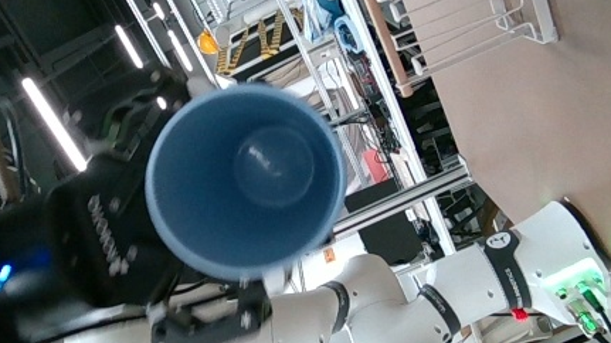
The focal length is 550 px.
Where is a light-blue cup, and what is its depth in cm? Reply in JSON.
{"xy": [244, 175], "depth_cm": 22.6}
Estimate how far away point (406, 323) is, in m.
0.799
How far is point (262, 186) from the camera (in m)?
0.226
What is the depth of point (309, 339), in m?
0.694
